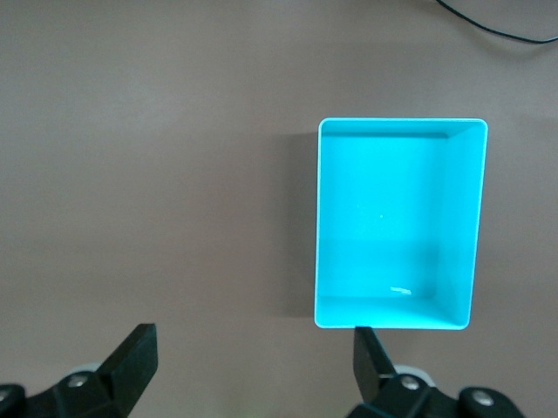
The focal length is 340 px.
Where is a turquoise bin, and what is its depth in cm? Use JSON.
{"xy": [399, 180], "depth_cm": 58.9}
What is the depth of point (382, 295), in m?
0.618
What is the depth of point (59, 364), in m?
0.650
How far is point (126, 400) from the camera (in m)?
0.121
